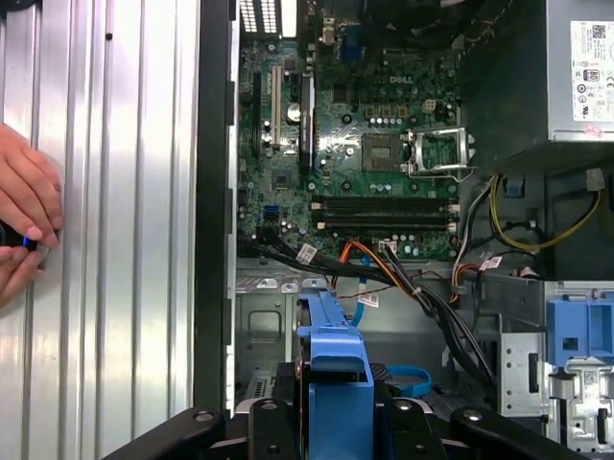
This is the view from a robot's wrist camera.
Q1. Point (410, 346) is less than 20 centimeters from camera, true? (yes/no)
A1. No

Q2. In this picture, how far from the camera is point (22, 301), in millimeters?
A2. 422 millimeters

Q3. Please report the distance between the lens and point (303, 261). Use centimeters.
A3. 34.9 centimeters

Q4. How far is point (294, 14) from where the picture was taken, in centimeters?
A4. 37.9 centimeters

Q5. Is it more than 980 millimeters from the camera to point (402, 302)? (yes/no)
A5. No

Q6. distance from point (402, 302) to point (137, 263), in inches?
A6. 12.0 inches

